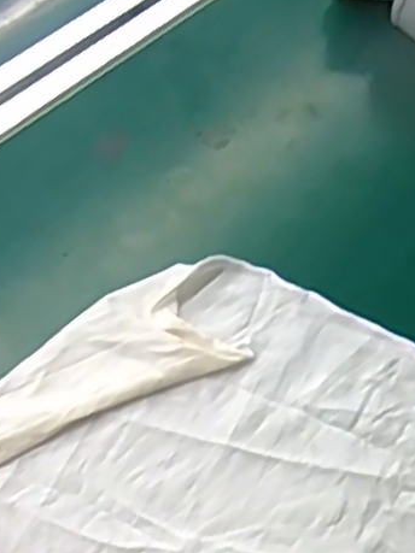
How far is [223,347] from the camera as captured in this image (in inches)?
14.57

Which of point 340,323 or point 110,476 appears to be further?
point 340,323

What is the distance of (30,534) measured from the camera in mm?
332

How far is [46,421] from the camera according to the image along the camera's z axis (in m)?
0.352

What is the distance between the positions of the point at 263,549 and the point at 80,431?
0.305 ft

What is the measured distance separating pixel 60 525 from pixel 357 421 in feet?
0.453

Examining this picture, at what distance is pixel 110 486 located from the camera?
0.346 m

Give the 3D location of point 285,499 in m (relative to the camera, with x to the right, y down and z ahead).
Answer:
(0.034, 0.096, 0.348)

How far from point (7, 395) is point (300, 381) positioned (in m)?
0.133

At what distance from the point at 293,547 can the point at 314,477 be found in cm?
3.1

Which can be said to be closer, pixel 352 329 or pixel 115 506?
pixel 115 506

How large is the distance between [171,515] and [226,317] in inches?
3.74

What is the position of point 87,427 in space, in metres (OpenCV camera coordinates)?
(-0.053, 0.067, 0.355)

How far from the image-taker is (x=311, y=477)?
0.353m

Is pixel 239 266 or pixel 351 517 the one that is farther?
pixel 239 266

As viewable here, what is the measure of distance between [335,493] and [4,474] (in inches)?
5.64

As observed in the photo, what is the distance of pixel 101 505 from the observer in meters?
0.342

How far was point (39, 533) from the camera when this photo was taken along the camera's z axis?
0.332 m

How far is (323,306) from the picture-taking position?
0.388 meters

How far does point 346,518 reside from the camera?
34.6 cm

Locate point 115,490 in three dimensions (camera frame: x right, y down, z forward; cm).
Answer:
(-4.0, 9.2, 34.5)
